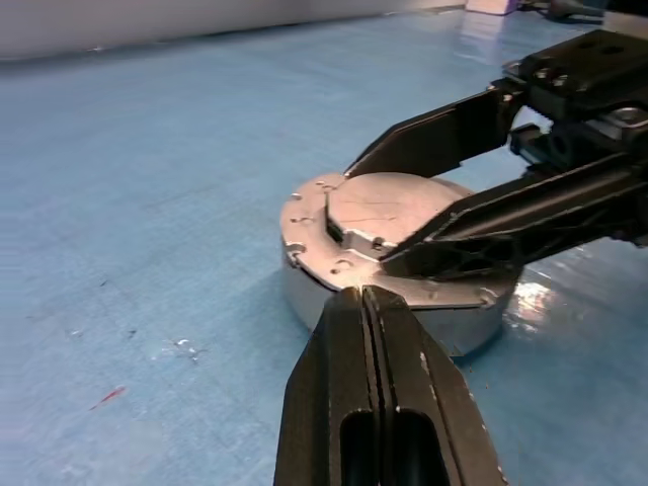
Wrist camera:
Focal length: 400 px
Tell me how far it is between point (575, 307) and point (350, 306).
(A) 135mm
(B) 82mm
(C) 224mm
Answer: A
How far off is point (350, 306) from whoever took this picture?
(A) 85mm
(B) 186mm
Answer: A
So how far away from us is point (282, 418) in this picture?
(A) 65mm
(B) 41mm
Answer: A
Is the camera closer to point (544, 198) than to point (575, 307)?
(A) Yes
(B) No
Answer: A
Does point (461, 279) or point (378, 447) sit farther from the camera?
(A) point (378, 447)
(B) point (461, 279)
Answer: B
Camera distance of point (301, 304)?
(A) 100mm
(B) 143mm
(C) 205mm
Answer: B
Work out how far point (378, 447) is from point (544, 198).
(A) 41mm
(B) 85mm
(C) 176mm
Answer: B
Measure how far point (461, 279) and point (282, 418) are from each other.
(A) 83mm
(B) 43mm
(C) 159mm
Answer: A
